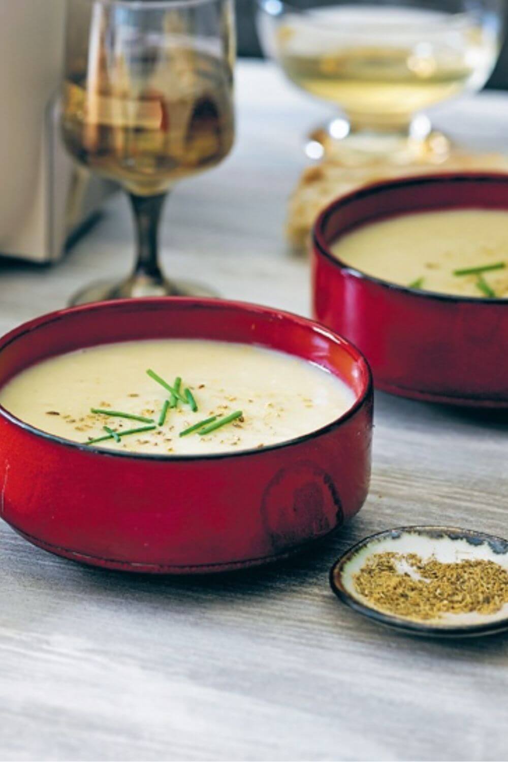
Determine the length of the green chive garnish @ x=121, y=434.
about 26 millimetres
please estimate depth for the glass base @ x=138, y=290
about 951 millimetres
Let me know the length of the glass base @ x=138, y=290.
about 64 millimetres
